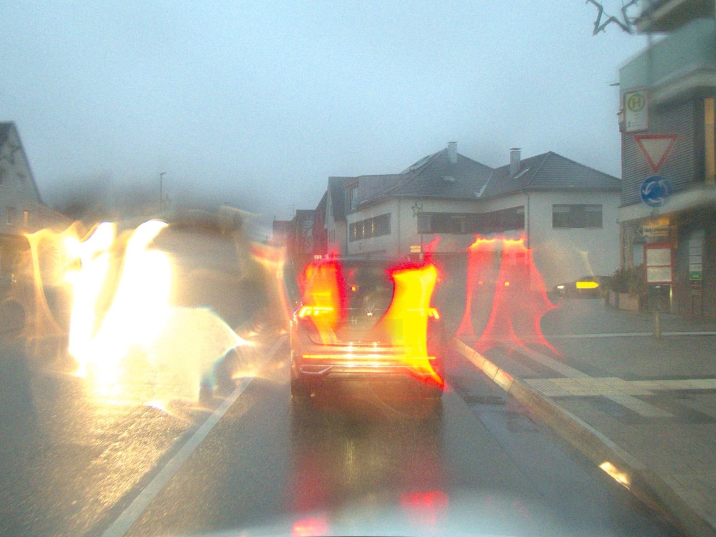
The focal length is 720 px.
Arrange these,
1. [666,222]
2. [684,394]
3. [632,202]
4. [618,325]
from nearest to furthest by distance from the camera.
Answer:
[684,394] < [632,202] < [618,325] < [666,222]

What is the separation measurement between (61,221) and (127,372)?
66982 mm

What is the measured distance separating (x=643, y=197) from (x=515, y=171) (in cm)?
4689

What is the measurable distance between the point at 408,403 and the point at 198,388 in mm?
2858

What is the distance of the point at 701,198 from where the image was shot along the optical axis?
19805 millimetres

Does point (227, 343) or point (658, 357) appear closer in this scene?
point (658, 357)

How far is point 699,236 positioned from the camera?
20939 millimetres

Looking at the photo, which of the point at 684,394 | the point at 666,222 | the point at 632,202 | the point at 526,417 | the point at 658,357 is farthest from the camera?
the point at 666,222

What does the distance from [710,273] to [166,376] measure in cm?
1649

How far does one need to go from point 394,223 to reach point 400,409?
52414 millimetres

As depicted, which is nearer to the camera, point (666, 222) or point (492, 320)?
point (492, 320)

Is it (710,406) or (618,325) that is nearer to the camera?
(710,406)

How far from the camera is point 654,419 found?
21.8 feet

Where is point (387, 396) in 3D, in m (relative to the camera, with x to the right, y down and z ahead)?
(0.32, 1.32, 7.83)

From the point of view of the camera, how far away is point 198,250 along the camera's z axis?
15.7 metres

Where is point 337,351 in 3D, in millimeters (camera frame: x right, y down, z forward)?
(-220, 836, 7662)

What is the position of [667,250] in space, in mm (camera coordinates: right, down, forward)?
(9880, -549, 23101)

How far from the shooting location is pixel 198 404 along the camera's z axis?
7958mm

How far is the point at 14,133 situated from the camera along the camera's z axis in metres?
58.5

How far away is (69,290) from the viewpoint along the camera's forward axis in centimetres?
3885

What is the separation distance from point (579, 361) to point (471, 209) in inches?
2041

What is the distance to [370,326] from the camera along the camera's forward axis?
773 cm

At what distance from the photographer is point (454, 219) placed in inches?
2610
